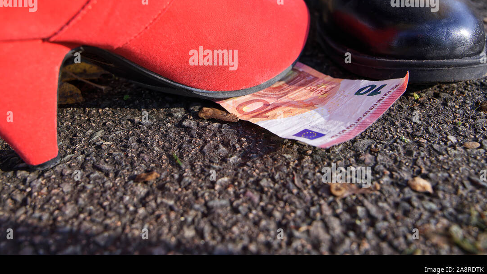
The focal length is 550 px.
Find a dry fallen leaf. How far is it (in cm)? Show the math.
Pixel: (351, 189)
Opposite edges: (329, 190), (379, 188)
Span in the image = sqrt((379 - 329)**2 + (190 - 188)**2) = 50 px
Physical span ~ 2.6 cm
Distance from the camera = focal length * physical span / span in the image = 550 * 2.6 / 50 = 28.6 cm
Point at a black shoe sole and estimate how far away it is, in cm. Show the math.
Pixel: (162, 82)
Opposite edges: (83, 57), (283, 76)
Span in the image = sqrt((283 - 83)**2 + (76 - 57)**2) = 201 px
Physical span ~ 11.9 cm
Distance from the camera = focal length * physical span / span in the image = 550 * 11.9 / 201 = 32.6 cm
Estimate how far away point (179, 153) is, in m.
0.310
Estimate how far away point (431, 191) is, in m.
0.276
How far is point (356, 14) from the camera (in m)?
0.367
